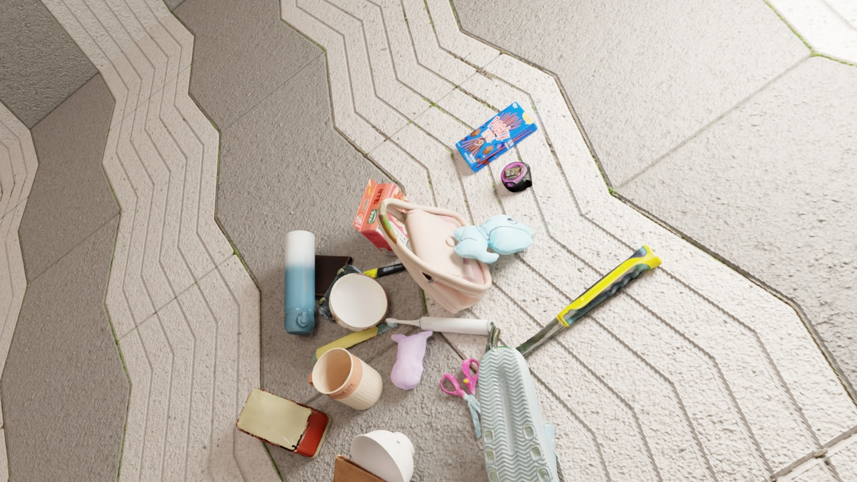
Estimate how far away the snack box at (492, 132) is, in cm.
126.5
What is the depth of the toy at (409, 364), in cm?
108.9
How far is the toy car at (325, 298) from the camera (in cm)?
124.3
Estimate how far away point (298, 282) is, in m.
1.244
